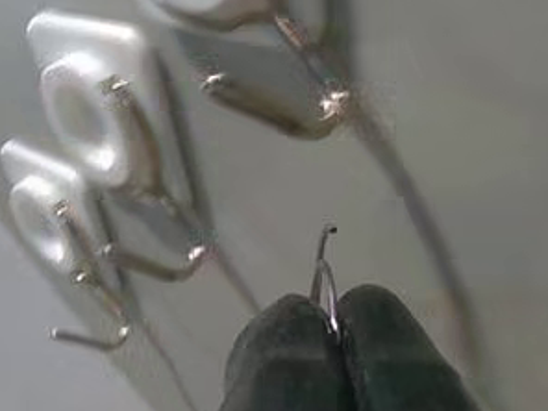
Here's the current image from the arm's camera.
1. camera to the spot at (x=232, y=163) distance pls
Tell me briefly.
The camera is 15.1 cm from the spot at (x=232, y=163).
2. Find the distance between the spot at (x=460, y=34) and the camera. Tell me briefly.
9.9 cm, roughly.
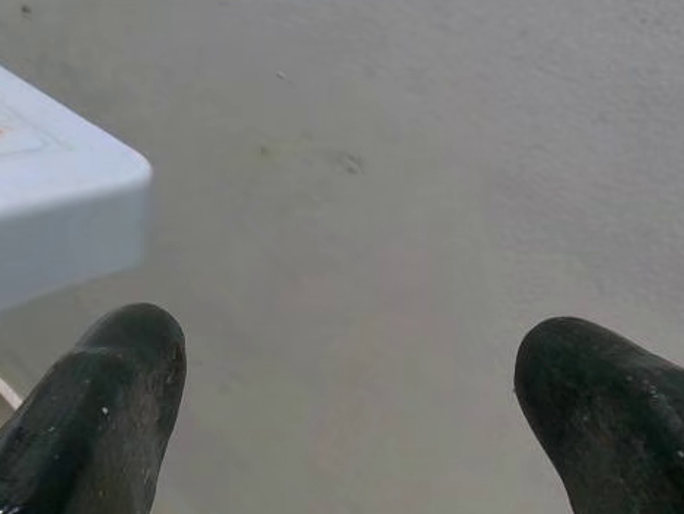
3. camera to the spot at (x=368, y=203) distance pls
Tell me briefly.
The camera is 43.8 cm from the spot at (x=368, y=203).
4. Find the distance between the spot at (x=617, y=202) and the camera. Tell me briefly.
34.3 cm, roughly.
